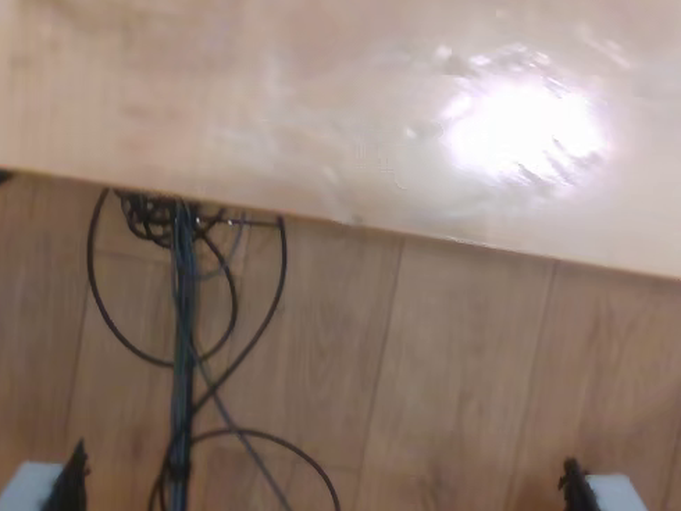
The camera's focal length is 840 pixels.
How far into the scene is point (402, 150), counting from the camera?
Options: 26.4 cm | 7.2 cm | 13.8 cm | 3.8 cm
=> 26.4 cm
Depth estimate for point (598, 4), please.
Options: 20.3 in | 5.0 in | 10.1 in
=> 10.1 in
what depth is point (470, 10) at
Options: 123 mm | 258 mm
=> 258 mm
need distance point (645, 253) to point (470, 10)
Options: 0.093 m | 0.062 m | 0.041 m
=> 0.093 m
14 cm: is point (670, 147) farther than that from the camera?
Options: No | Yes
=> Yes
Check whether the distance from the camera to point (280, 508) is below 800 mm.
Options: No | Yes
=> Yes
